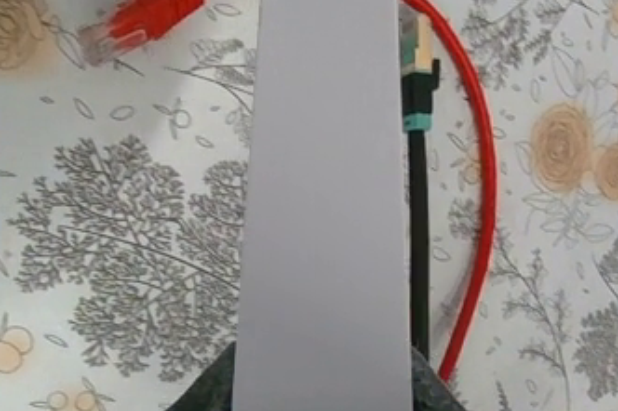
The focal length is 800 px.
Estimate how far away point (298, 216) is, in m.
0.114
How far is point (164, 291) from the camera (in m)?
0.268
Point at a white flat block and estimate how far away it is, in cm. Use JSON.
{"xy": [322, 138], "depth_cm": 11.9}
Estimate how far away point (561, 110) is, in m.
0.356
